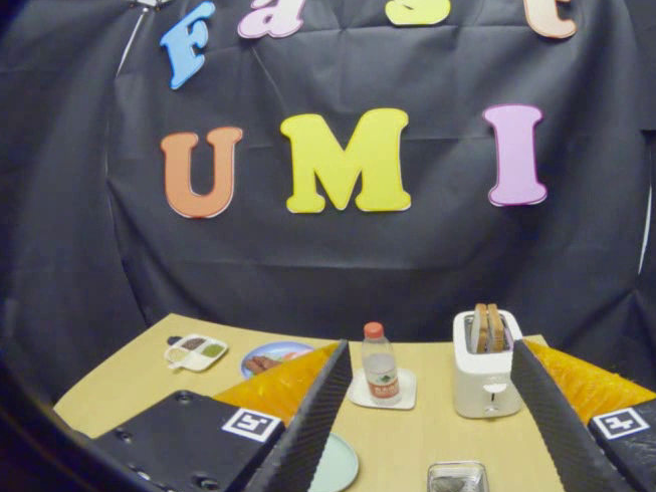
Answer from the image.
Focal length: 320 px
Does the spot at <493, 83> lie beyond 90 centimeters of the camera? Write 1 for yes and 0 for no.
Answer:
0
